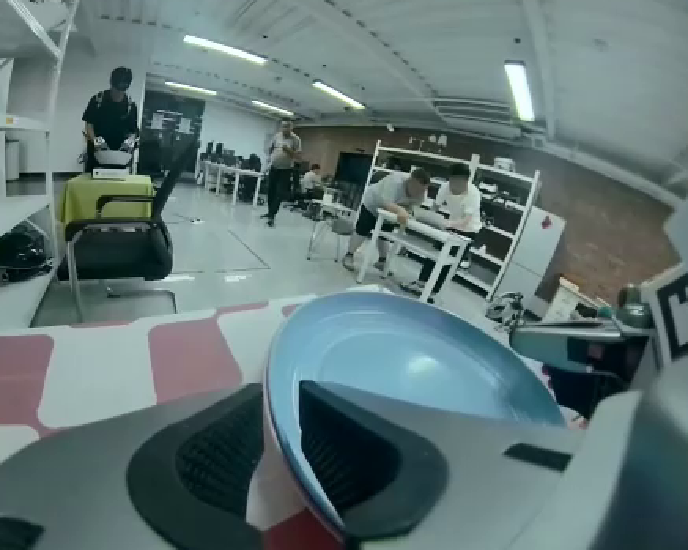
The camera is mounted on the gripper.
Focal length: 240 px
Operator: Tell me the distance from the viewpoint to the point at <443, 103>.
Robot: The point at <443, 103> lies at roughly 11 feet from the camera.
Operator: What's nearer the camera in this picture, the point at <309, 215> or the point at <184, 213>?
Robot: Between the point at <184, 213> and the point at <309, 215>, the nearer to the camera turns out to be the point at <184, 213>.
Operator: Quick one: depth of the point at <389, 92>?
Robot: The distance from the camera to the point at <389, 92> is 13 feet.
